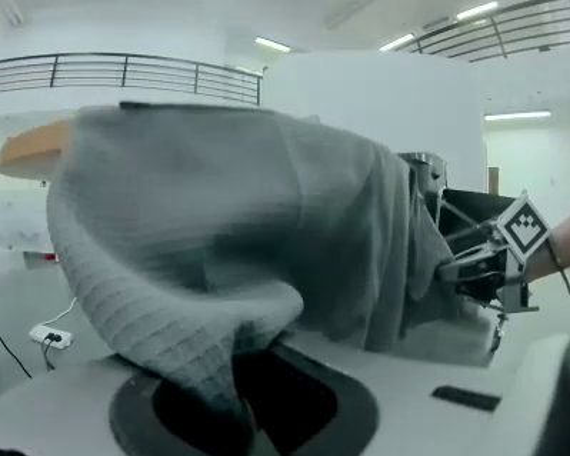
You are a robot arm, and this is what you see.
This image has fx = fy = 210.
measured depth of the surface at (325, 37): 17.9 ft.
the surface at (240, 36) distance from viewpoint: 14.4 ft.
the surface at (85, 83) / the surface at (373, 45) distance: 27.8 ft.
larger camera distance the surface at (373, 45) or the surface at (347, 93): The surface at (373, 45).
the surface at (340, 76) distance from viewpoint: 9.0 ft.
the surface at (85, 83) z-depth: 8.3 ft.
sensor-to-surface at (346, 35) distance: 18.6 ft.
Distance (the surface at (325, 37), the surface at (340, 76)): 15.0 ft.
